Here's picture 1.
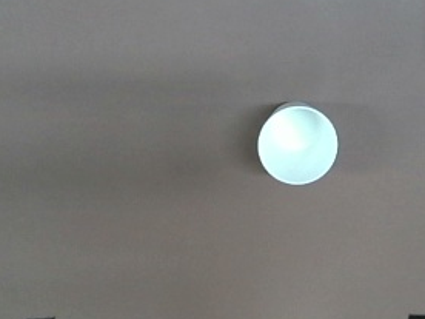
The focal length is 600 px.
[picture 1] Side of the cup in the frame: right.
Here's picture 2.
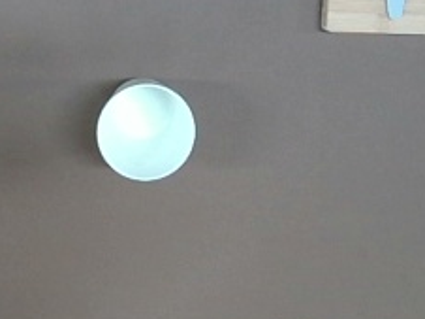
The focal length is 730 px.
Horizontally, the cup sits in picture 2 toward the left.
